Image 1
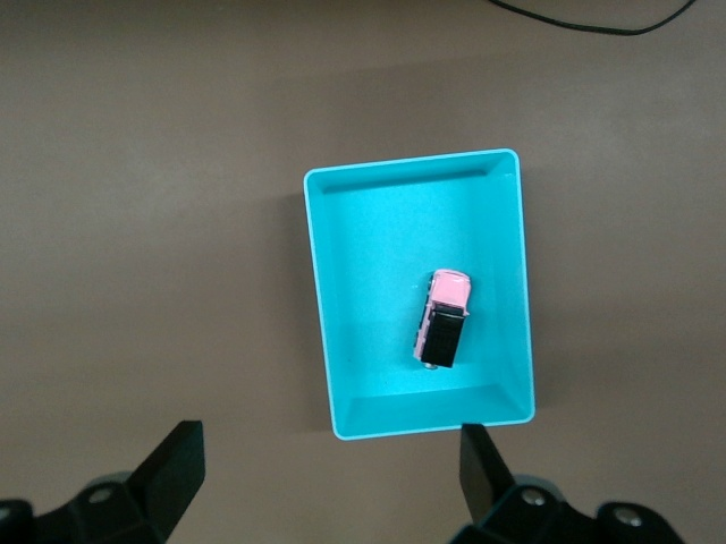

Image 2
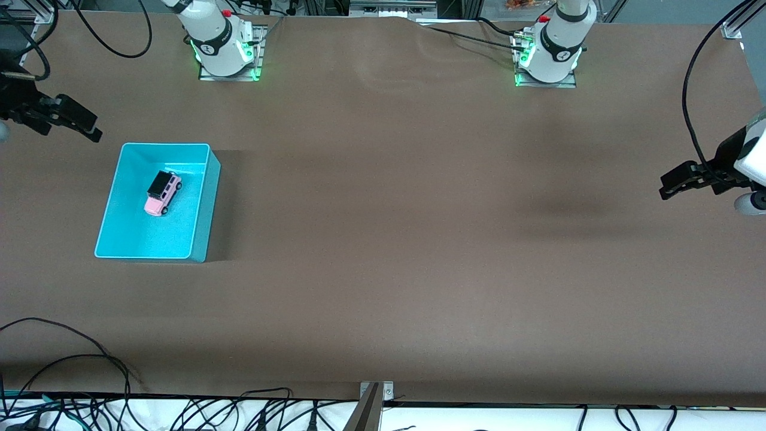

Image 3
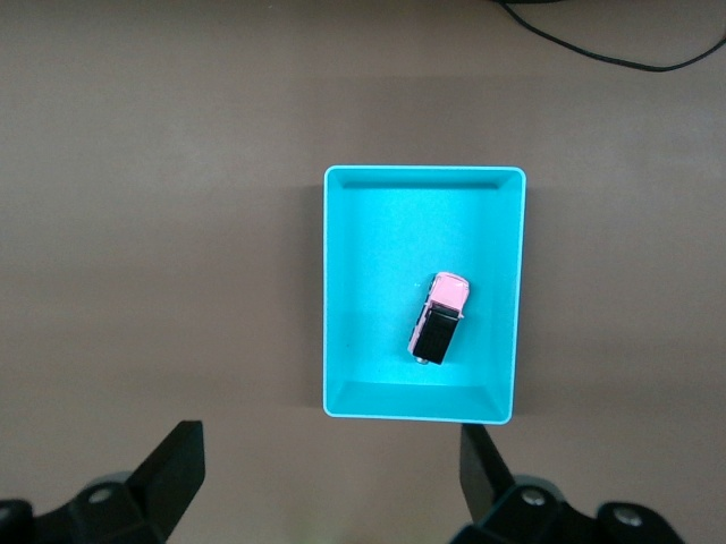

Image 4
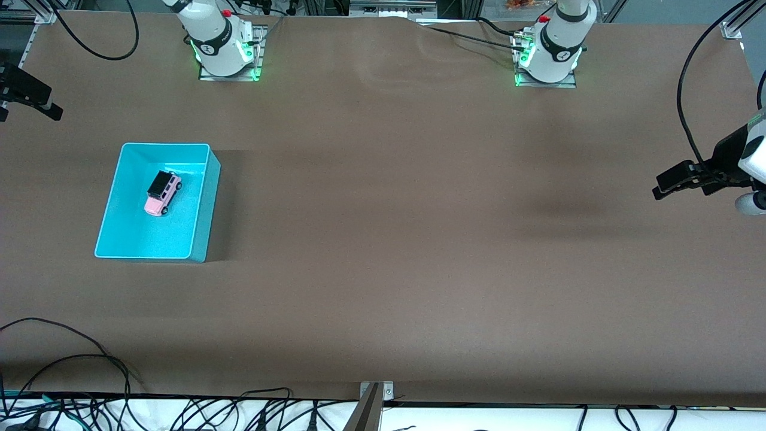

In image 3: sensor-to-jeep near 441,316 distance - 60 cm
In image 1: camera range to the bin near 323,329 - 52 cm
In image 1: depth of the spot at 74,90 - 58 cm
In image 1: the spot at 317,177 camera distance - 51 cm
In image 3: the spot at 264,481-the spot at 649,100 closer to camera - The spot at 649,100
